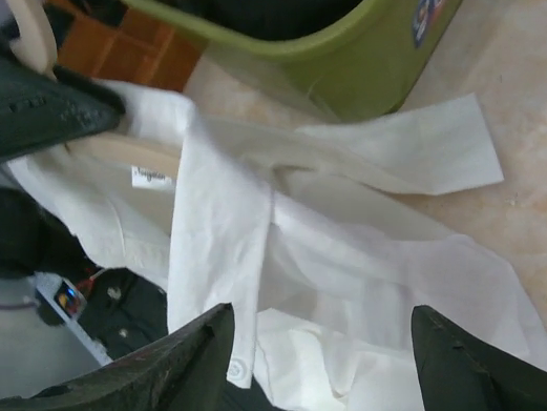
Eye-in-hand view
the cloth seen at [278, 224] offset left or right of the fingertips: 2.1 centimeters to the left
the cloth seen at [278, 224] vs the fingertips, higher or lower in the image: higher
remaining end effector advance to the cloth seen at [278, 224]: 5.2 centimeters
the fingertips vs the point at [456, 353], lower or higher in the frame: higher
